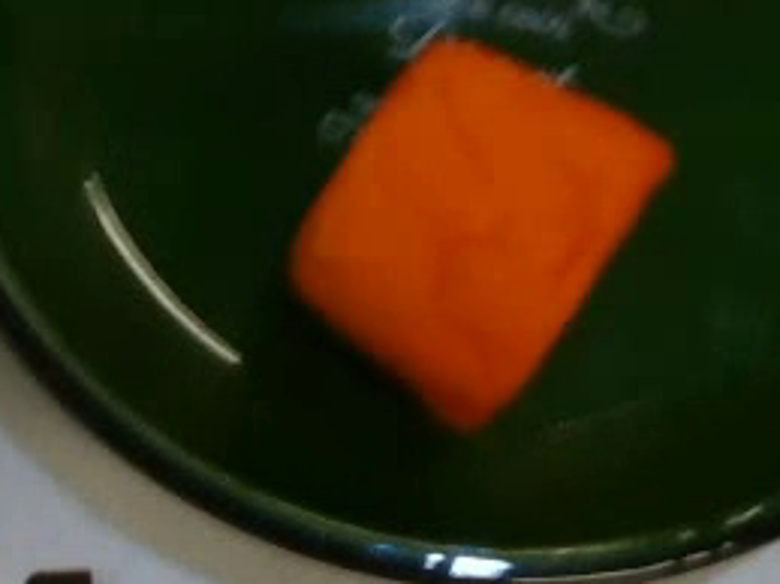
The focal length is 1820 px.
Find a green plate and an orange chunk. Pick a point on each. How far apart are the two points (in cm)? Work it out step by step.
Green plate: at (146, 49), depth ≈ 37.6 cm
Orange chunk: at (489, 191), depth ≈ 30.9 cm
Difference across the image ≈ 6.8 cm
Depth difference = 37.6 − 30.9 = 6.7 cm
Distance = √(difference across the image² + depth difference²) = √(6.8² + 6.7²) = 9.5 cm
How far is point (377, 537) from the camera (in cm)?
31.8
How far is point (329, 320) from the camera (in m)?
0.330
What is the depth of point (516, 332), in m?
0.306
